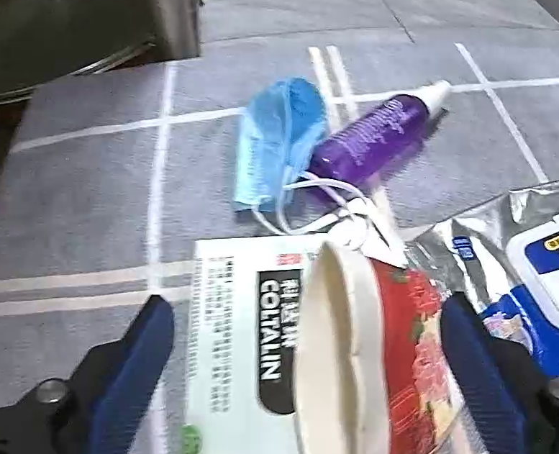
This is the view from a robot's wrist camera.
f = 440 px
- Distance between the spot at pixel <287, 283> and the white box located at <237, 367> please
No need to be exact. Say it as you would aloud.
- four centimetres
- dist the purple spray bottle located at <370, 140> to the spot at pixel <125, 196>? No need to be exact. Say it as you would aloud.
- fifteen centimetres
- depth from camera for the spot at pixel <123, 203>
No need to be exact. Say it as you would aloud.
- twenty-five centimetres
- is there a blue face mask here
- yes
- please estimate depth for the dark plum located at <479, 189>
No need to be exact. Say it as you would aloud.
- not in view
